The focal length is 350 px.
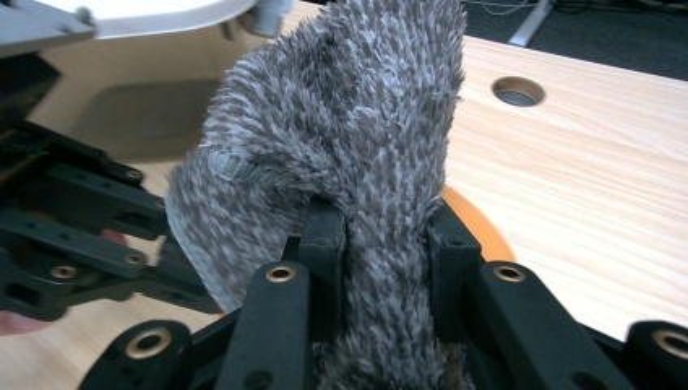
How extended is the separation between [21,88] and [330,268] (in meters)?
0.136

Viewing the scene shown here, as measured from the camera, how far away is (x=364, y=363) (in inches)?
3.10

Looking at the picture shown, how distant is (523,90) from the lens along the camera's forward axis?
14.19 inches

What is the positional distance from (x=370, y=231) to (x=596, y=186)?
0.876ft

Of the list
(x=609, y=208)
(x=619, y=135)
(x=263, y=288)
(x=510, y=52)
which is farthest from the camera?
(x=510, y=52)

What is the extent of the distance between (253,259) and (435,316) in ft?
0.164

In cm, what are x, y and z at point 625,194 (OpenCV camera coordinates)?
(21.4, -0.1, 26.4)

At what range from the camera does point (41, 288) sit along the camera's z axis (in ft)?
0.376

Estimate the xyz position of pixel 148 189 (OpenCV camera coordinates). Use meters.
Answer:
(-0.160, -0.006, 0.289)

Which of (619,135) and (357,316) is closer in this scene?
(357,316)

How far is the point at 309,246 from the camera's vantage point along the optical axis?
7.5 centimetres

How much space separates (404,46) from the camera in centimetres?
9.1

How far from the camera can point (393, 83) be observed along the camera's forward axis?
0.288 ft

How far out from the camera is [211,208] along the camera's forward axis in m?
0.098

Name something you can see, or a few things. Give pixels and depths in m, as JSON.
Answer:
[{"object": "fuzzy grey cloth", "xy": [349, 138], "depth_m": 0.089}]

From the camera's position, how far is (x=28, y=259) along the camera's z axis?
116 mm

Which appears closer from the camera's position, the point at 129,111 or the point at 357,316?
the point at 357,316

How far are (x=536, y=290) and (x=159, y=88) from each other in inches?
16.21
